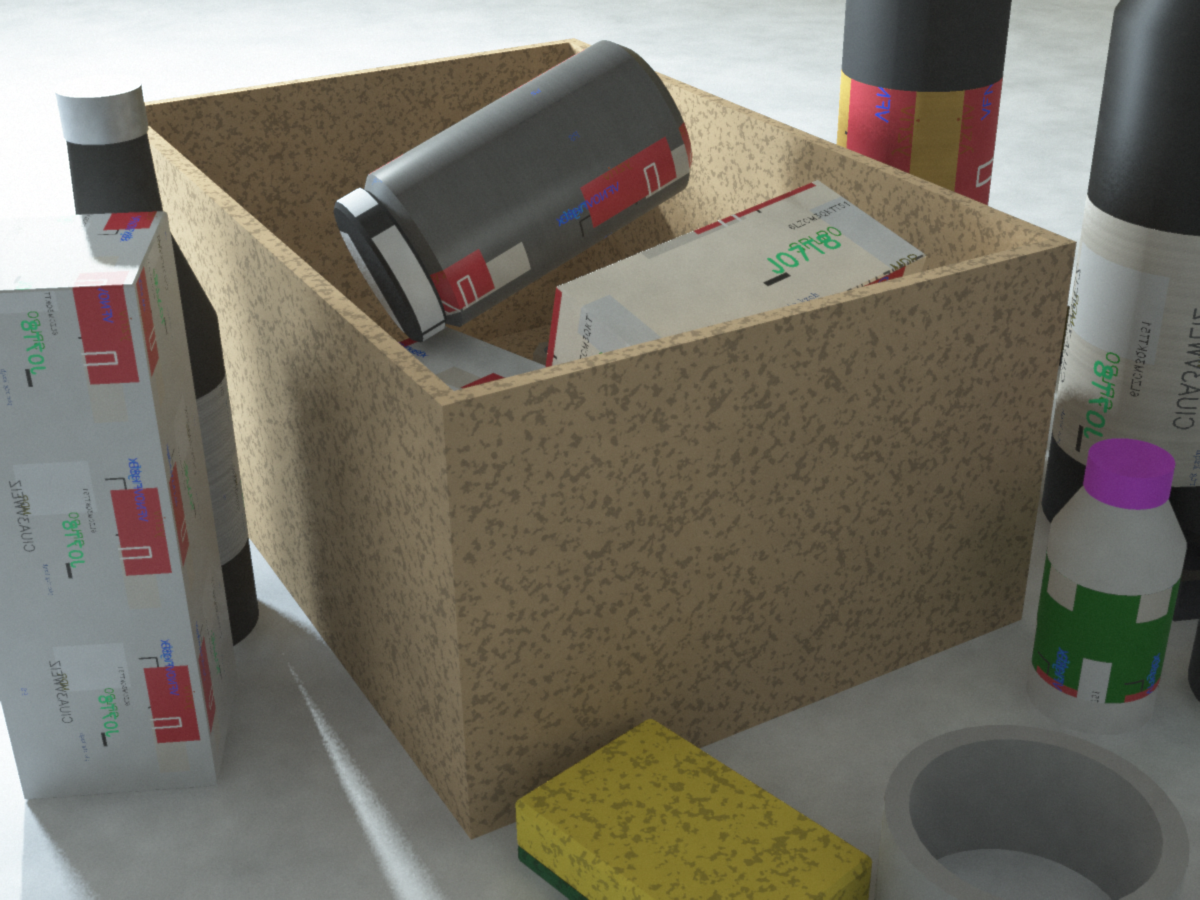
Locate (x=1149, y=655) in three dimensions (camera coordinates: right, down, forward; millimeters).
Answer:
(204, 76, 567)

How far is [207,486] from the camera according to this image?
57.4 cm

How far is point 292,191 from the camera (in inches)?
31.56

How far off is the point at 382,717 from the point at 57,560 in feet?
0.474

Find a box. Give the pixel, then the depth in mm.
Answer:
(105,517), 503 mm

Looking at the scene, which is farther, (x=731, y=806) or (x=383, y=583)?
(x=383, y=583)

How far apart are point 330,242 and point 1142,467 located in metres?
0.455

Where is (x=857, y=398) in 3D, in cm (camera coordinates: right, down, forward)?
(9.2, -1.8, 54.3)

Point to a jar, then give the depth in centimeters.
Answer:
(516,189), 63.2 centimeters

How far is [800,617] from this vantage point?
0.575 metres

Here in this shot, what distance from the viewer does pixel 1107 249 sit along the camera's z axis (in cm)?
64.2

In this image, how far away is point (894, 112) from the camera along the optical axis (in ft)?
2.679

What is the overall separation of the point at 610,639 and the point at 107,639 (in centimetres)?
17.3

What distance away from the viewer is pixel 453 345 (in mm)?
667

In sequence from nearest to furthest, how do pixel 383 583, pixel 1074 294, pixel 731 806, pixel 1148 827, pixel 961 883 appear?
pixel 961 883 < pixel 1148 827 < pixel 731 806 < pixel 383 583 < pixel 1074 294

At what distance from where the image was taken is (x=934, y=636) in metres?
0.623

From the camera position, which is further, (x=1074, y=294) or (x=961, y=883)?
(x=1074, y=294)

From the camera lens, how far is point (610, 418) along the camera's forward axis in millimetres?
488

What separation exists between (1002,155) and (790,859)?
2.799ft
